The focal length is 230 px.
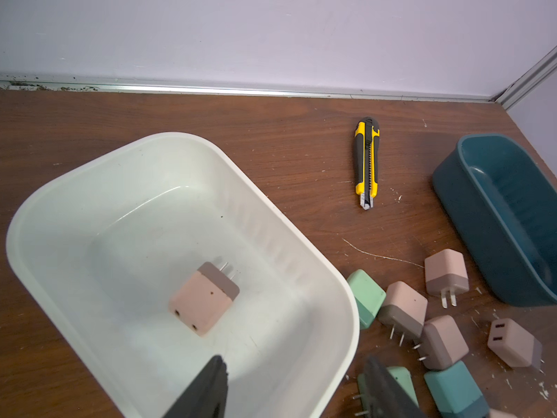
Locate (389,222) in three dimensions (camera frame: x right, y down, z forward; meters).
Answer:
(0.157, 0.018, 0.322)

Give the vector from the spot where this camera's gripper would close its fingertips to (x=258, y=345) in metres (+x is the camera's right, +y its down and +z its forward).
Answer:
(-0.024, 0.064, 0.125)

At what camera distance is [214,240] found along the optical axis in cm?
25.4

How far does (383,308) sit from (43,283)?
0.286 metres

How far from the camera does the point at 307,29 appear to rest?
0.353 m

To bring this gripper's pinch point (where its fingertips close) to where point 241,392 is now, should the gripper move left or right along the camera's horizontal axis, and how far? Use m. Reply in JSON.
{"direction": "left", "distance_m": 0.038}

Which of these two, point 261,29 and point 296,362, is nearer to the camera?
point 296,362

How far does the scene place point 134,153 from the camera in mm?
212

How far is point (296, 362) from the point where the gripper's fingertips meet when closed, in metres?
0.147

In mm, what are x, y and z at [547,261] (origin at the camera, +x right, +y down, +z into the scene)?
(424, 75, 338)

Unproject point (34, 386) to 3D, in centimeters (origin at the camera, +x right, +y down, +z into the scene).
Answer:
(-18.4, 12.4, 17.7)

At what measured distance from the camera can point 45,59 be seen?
1.002 ft

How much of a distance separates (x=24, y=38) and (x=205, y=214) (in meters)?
0.265

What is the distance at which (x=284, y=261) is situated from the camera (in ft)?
0.812

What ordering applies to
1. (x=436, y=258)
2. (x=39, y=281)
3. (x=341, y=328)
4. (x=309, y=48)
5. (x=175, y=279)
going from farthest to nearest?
(x=309, y=48) > (x=436, y=258) > (x=175, y=279) > (x=341, y=328) > (x=39, y=281)

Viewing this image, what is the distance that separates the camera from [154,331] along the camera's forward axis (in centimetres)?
20.5

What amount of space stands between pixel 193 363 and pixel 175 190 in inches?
6.35

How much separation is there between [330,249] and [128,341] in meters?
0.216

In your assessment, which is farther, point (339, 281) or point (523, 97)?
point (523, 97)

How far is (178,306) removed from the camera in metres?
0.197

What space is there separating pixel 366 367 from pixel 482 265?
0.339 meters

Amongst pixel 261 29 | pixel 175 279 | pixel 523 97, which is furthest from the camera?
pixel 523 97

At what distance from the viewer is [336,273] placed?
0.199 meters

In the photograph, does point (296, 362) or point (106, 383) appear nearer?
point (106, 383)

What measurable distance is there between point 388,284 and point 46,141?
0.417 meters

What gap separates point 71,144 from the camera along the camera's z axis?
279 mm

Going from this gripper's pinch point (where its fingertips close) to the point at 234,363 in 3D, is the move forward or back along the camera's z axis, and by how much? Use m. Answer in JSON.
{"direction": "forward", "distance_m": 0.114}
